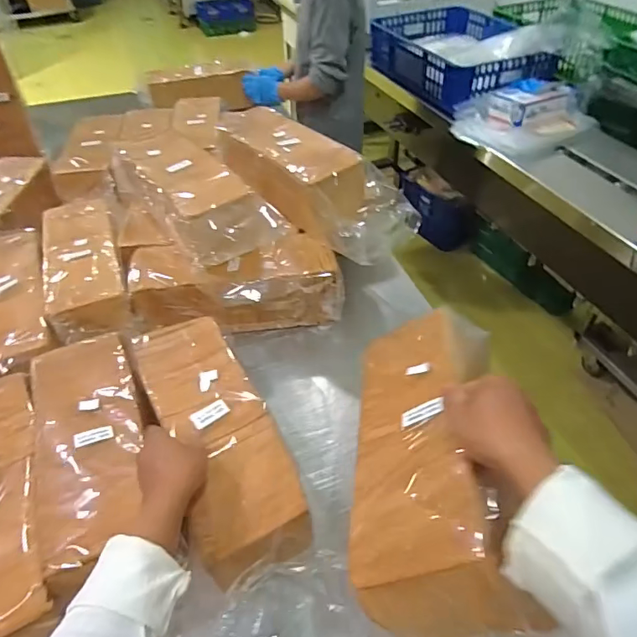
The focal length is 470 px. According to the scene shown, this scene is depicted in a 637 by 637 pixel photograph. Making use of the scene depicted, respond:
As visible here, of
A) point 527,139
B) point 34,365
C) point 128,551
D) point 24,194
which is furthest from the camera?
point 527,139

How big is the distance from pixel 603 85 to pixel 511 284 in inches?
42.02

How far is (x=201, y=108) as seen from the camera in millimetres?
1338

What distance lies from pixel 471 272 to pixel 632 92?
44.49 inches

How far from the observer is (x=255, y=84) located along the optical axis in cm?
155.9

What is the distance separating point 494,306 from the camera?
241.6 centimetres

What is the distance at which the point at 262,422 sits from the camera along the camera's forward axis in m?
0.59

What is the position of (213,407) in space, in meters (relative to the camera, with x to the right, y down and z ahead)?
(-0.139, 0.118, 0.619)

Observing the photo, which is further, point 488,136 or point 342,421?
point 488,136

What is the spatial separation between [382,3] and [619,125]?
4.474 feet

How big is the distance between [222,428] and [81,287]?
0.41 meters

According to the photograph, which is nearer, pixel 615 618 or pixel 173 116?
pixel 615 618

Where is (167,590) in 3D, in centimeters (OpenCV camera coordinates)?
(-12.3, 22.1, 38.0)

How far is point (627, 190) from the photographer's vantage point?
1.18 m

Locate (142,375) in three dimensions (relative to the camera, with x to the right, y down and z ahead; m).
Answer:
(-0.249, 0.081, 0.660)

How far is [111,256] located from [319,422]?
489 mm

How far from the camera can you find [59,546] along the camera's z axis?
0.50 metres

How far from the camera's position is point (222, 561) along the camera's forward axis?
0.50m

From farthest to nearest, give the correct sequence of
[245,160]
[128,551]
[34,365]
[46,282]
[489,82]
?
[489,82] → [245,160] → [46,282] → [34,365] → [128,551]

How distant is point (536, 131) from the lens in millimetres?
1307

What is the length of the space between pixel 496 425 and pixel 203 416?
376 mm

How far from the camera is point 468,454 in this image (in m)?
0.39

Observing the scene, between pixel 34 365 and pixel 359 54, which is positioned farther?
pixel 359 54
